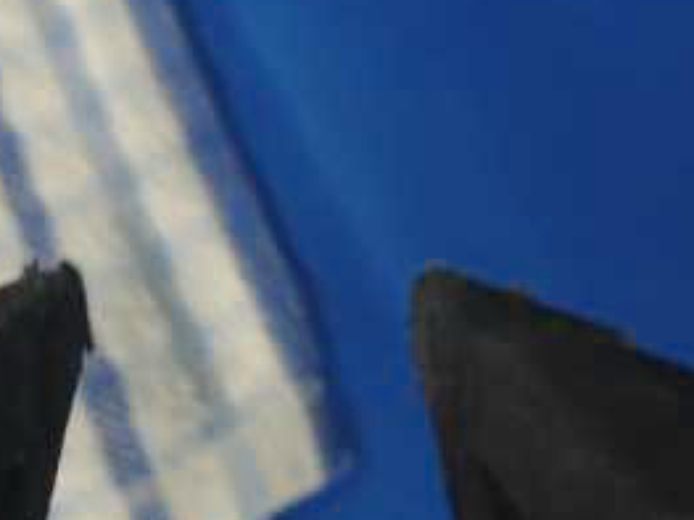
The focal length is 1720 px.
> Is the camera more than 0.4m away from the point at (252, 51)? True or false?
False
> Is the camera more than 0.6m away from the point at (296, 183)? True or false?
False
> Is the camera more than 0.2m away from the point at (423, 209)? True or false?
True
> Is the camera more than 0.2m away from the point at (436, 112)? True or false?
True
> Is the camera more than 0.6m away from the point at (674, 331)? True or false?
False
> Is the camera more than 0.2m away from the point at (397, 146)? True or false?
True
